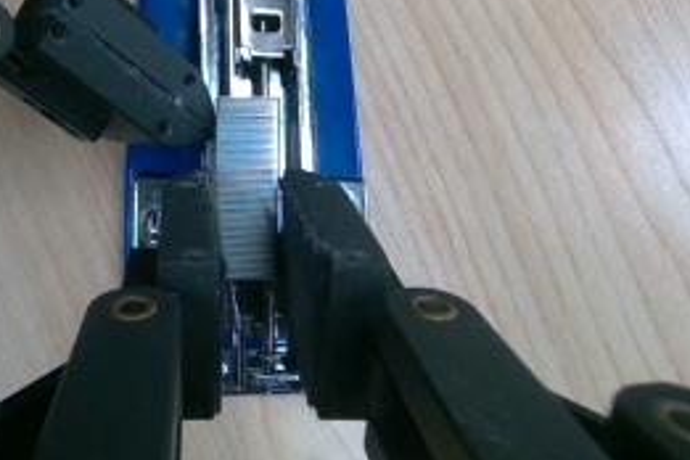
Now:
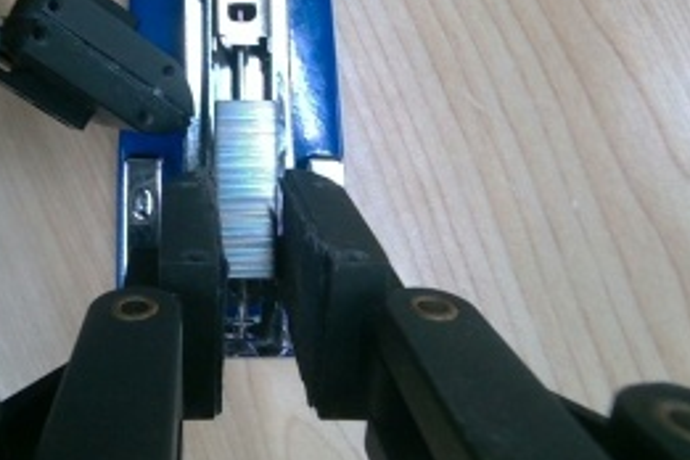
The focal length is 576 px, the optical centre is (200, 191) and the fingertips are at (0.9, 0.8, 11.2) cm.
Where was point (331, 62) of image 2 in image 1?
[349, 80]
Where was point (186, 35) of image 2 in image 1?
[202, 48]
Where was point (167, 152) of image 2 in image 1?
[179, 169]
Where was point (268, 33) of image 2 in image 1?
[293, 45]
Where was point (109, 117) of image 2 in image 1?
[125, 128]
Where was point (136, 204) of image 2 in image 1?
[147, 228]
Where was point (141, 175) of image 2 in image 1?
[152, 196]
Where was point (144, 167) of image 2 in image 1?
[155, 187]
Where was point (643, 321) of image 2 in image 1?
[664, 350]
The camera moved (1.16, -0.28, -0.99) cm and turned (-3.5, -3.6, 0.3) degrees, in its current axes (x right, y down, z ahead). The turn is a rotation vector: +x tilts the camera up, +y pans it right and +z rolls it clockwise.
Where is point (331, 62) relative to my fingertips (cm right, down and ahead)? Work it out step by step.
In image 1: (349, 80)
Lens distortion: small
With the camera's turn undone = (349, 80) rotated by (3.5, 3.6, -0.3) degrees = (390, 40)
Parallax in x = 390 - 331 = 59 px
Pixels from centre = 390 - 200 = 190 px
Depth = (focal length · move right - pixels from centre · move ahead) / parallax = (576 · 1.16 - 190 · (-0.99)) / 59 = (668.16 - (-188.1)) / 59 = 856.26 / 59 = 14.5 cm
Right of the camera = (x - centre x) · depth / focal length = (331 - 200) · 14.5 / 576 = 3.3 cm
Down from the camera = (y - centre y) · depth / focal length = (62 - 191) · 14.5 / 576 = -3.2 cm
Offset = (right, down, depth) - fingertips = (3.3, -3.2, 14.5) - (0.9, 0.8, 11.2) = (2.4, -4.0, 3.3) cm
Between the fingers? no
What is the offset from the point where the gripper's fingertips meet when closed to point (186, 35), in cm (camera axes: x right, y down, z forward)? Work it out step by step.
In image 1: (202, 48)
Lens distortion: small
With the camera's turn undone = (202, 48) rotated by (3.5, 3.6, -0.3) degrees = (238, 10)
Parallax in x = 238 - 186 = 52 px
Pixels from centre = 238 - 200 = 38 px
Depth = (focal length · move right - pixels from centre · move ahead) / parallax = (576 · 1.16 - 38 · (-0.99)) / 52 = (668.16 - (-37.62)) / 52 = 705.78 / 52 = 13.6 cm
Right of the camera = (x - centre x) · depth / focal length = (186 - 200) · 13.6 / 576 = -0.3 cm
Down from the camera = (y - centre y) · depth / focal length = (35 - 191) · 13.6 / 576 = -3.7 cm
Offset = (right, down, depth) - fingertips = (-0.3, -3.7, 13.6) - (0.9, 0.8, 11.2) = (-1.2, -4.5, 2.4) cm
Between the fingers? no
